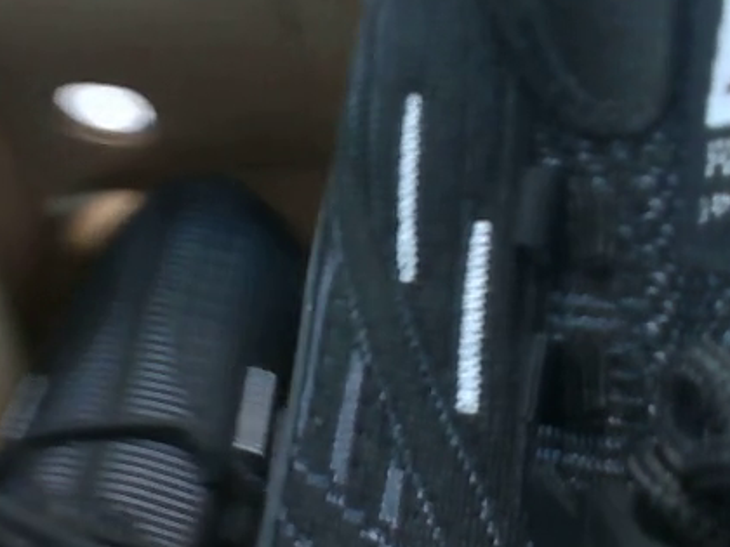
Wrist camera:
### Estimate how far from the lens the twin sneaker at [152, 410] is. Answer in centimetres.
~26.1cm

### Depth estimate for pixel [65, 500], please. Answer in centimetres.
~24.4cm

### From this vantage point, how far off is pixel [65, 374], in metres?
~0.282m

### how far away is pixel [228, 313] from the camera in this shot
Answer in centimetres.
~27.9cm

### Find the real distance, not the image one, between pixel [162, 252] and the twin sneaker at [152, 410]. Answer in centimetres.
~5.3cm

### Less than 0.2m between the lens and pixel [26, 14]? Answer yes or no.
no

